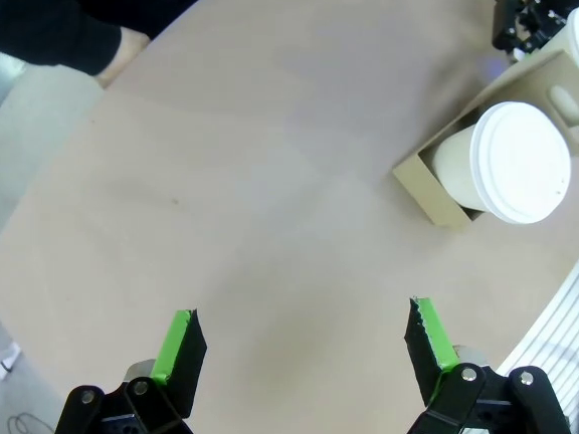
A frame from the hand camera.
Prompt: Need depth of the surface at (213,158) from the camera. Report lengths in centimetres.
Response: 39.7 cm.

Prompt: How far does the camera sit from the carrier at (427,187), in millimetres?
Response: 337 mm.

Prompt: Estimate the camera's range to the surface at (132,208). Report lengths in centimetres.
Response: 39.7 cm.

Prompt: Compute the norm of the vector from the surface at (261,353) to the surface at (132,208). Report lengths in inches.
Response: 8.8 in.

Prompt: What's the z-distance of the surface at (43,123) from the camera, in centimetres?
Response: 133.8 cm.

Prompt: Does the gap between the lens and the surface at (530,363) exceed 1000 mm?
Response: No.

